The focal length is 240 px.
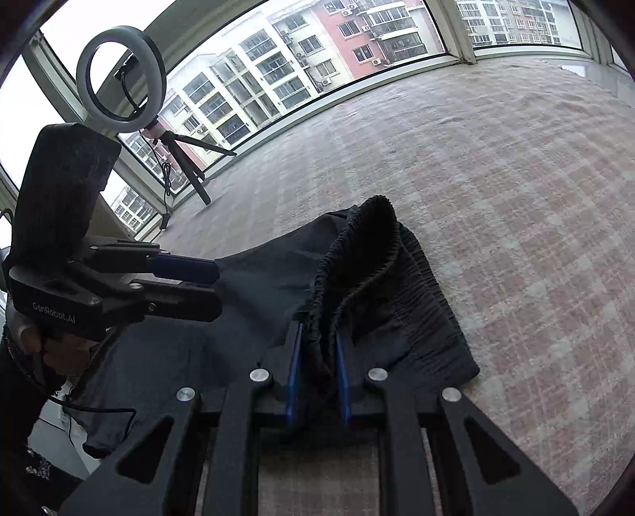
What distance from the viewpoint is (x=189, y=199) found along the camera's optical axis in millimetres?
621

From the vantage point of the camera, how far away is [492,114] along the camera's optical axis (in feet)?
0.720

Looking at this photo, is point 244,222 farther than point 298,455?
Yes

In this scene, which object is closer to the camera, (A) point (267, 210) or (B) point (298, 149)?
(A) point (267, 210)

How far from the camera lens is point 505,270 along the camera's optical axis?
133 millimetres

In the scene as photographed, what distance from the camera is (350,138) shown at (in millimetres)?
343

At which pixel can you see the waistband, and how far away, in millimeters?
(368,258), 143 millimeters

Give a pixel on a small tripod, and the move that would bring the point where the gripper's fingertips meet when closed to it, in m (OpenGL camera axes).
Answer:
(184, 162), offset (-0.281, 0.254, -0.296)

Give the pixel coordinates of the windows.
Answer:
[277,71]

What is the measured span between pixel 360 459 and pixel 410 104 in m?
0.470

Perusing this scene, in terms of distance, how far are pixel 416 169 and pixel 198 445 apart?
0.278 metres

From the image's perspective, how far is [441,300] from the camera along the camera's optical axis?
0.135 meters

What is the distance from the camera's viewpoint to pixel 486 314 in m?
0.127

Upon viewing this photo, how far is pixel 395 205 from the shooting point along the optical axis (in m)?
0.220

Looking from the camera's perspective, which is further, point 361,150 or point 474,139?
point 361,150

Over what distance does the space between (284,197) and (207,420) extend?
30.6 cm

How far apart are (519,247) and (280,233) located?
247 mm

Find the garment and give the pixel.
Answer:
[258,286]

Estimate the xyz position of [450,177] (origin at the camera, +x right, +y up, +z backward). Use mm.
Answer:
(131, 88, -203)

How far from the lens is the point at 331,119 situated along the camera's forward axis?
0.440m

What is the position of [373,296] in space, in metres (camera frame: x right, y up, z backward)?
(0.033, -0.018, -0.142)
